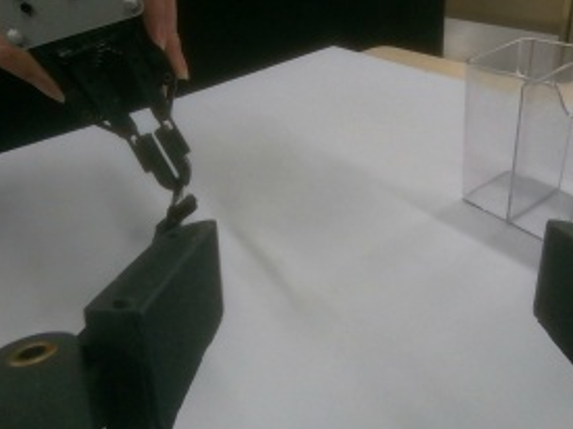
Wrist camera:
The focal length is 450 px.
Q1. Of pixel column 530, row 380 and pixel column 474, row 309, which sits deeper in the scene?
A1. Pixel column 474, row 309.

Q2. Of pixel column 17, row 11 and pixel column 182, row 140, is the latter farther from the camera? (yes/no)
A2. Yes.

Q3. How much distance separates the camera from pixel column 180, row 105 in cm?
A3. ~58.2 cm.

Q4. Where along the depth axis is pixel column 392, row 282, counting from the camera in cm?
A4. ~26.8 cm.

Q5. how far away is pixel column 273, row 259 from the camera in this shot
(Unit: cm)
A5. ~30.6 cm.

